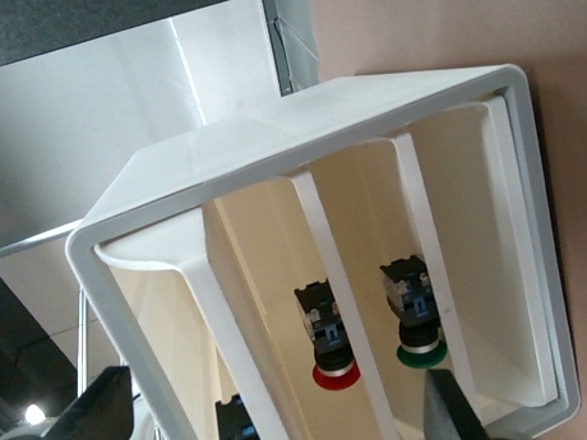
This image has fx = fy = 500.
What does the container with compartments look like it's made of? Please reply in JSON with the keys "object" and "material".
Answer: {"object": "container with compartments", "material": "plastic"}
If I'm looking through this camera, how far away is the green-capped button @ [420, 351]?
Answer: 366 millimeters
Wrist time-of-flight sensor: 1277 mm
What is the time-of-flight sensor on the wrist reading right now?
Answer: The wrist time-of-flight sensor reads 1277 mm.
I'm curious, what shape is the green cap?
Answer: Round, like a flattened disc
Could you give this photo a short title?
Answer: Push-button switches sorted in a divided bin.
